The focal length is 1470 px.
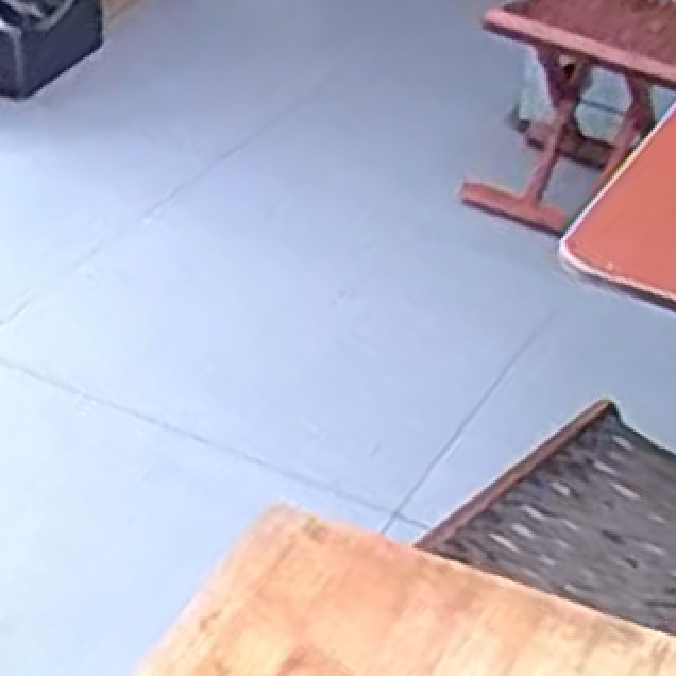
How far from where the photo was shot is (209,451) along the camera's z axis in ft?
5.224

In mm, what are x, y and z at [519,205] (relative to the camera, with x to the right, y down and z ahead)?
(246, -179, 1986)

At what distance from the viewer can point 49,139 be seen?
231.1 cm

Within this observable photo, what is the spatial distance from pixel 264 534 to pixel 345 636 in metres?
0.052

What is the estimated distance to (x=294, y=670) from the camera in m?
0.457

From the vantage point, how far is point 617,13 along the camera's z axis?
1.997 meters

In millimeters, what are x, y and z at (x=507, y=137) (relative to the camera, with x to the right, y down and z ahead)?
(252, -298, 2194)

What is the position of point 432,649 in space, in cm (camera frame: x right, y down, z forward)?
(3.0, 9.9, 46.5)

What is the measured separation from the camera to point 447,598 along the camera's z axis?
48.4 centimetres

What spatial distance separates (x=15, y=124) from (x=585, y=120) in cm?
86.3

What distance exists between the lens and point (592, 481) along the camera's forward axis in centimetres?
124.4

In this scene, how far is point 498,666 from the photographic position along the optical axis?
18.14 inches

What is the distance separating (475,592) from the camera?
0.486m

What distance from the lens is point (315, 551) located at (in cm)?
49.9
